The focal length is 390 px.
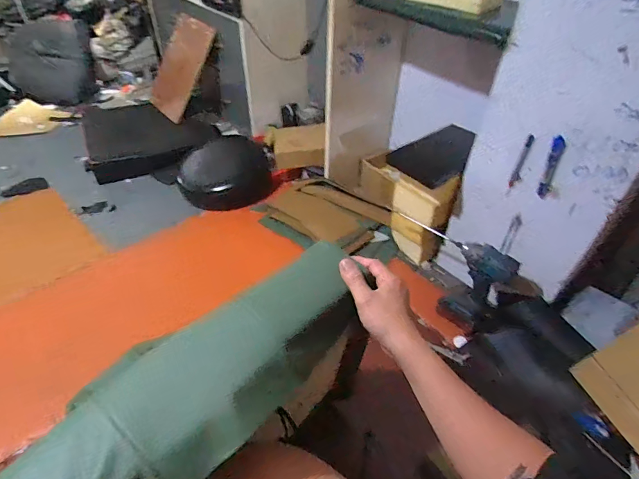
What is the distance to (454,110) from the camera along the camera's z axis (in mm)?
1051

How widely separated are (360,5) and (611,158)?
0.697 metres

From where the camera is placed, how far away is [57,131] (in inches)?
67.83

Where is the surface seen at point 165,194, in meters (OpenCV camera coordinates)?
(-0.557, -0.164, 1.397)

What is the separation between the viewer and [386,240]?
1.174m

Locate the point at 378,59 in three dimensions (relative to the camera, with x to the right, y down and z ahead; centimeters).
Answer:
(17.2, -52.9, 113.8)

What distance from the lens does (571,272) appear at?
86.2 centimetres

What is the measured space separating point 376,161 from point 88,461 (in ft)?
3.781

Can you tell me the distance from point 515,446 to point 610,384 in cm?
58.7

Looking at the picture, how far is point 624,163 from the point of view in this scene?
691 millimetres

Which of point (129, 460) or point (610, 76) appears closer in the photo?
point (129, 460)

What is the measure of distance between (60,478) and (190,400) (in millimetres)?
120

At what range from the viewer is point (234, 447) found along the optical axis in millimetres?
385

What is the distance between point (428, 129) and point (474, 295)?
52.2cm

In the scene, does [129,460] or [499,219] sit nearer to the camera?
[129,460]

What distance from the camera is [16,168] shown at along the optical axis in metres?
1.462

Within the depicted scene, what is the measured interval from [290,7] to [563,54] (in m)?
1.004

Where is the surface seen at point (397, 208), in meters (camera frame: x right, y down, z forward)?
(0.228, -0.090, 1.130)

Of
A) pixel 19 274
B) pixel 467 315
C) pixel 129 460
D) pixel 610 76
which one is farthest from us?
pixel 19 274

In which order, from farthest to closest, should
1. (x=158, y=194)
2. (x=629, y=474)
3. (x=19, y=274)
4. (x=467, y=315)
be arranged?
1. (x=158, y=194)
2. (x=19, y=274)
3. (x=467, y=315)
4. (x=629, y=474)

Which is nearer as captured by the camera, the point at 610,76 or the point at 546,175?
the point at 610,76

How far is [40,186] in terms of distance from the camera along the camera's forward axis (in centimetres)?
139.3

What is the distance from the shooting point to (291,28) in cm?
142.2
